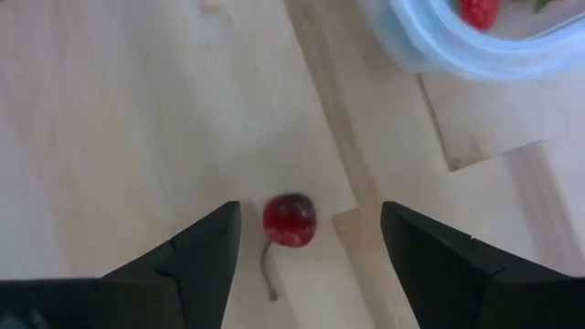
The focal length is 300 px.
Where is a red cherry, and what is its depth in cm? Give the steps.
Position in the image: (290, 219)
Edge pixels: (262, 220), (316, 220)
Apparent span = 316 − 262 = 54 px
Real span ≈ 2.3 cm
Depth = focal length × real span ÷ apparent span = 300 × 2.3 ÷ 54 = 12.8 cm
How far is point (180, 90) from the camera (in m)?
0.133
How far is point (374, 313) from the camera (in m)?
0.134
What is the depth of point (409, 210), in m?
0.097
